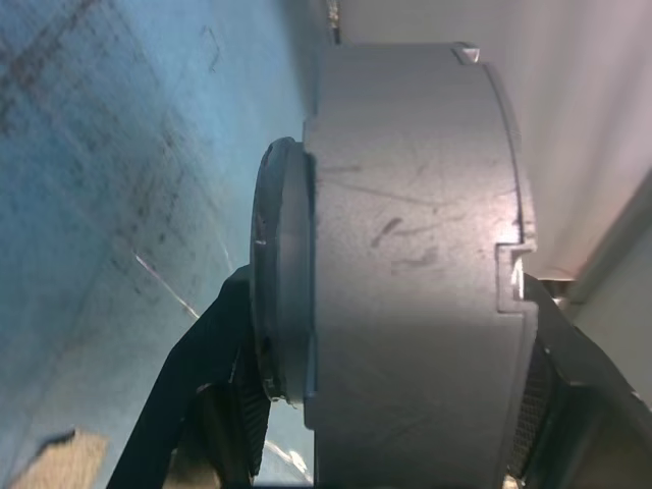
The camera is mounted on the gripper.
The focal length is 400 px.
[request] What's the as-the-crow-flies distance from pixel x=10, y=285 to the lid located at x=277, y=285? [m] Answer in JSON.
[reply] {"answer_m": 0.061}
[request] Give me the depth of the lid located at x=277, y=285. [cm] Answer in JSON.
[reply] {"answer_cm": 6.3}
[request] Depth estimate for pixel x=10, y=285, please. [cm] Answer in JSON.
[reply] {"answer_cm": 8.2}
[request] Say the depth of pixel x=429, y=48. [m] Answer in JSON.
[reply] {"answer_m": 0.072}
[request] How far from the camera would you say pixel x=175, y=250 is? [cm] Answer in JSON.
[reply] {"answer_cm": 14.6}
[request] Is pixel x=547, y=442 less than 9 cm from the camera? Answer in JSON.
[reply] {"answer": true}
